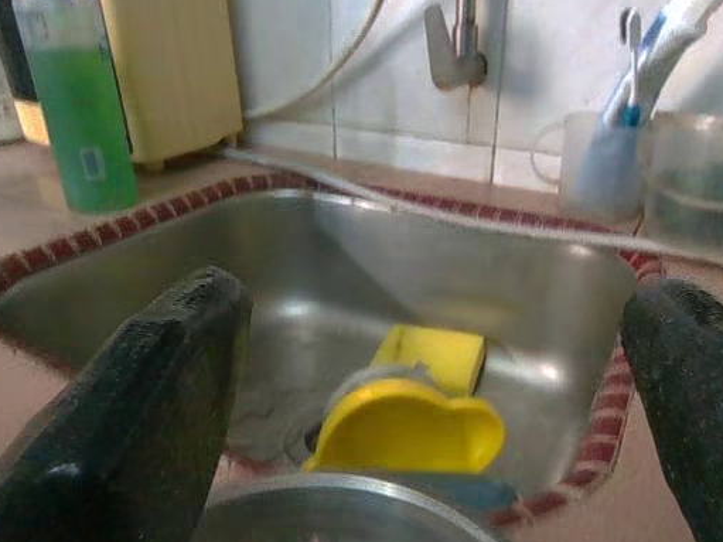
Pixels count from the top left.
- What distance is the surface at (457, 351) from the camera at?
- It's roughly 51.7 centimeters from the lens.
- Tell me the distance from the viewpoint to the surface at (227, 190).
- 57.4 centimeters.
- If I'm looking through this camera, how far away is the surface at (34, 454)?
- Around 5.7 centimeters.
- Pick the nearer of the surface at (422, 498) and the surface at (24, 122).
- The surface at (422, 498) sits closer.
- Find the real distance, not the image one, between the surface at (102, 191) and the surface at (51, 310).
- Straight line: 11.7 centimeters.
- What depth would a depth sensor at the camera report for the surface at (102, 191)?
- Estimated at 49.6 centimeters.
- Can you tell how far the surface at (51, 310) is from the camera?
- The depth is 43.2 centimeters.
